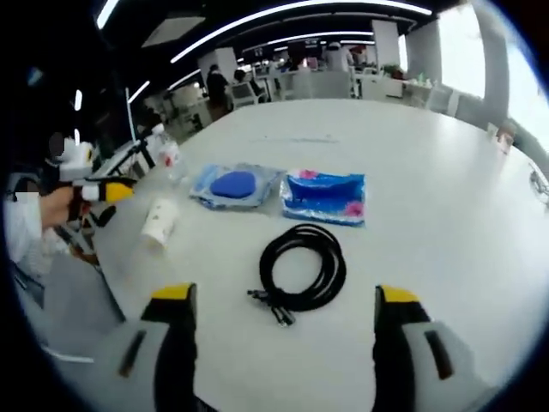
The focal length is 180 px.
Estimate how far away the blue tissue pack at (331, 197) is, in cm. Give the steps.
True size ≈ 13.8 cm
Endpoints: (279, 193), (365, 201)
Size in pixels = √((365 - 279)² + (201 - 193)²) = 86 px
Depth = focal length · true size / size in pixels = 180 · 13.8 / 86 = 28.9 cm
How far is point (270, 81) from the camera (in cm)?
309.8
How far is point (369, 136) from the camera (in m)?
0.434
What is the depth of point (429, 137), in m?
0.398
